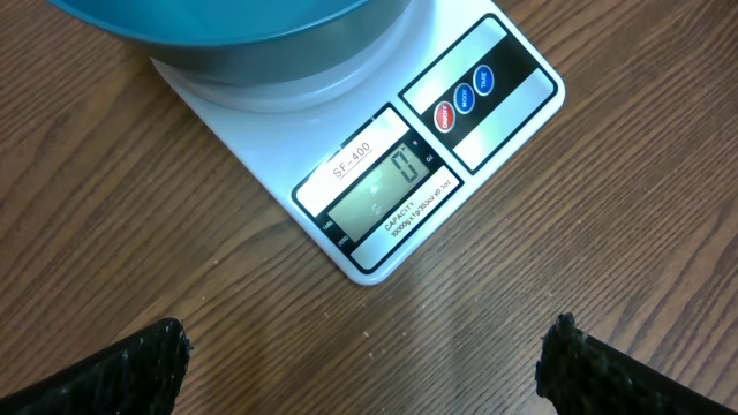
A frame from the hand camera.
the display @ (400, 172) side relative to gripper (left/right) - right
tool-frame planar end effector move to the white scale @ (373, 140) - right: 0 cm / up: 2 cm
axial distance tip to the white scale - 11 cm
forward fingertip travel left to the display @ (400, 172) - 10 cm
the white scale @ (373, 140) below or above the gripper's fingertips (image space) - above
